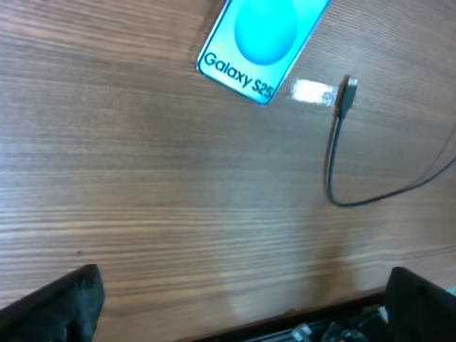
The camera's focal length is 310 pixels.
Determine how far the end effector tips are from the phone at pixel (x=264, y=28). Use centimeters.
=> 18.8 cm
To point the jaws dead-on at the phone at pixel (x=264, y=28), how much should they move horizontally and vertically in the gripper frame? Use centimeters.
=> 1.1 cm to the right / 6.8 cm up
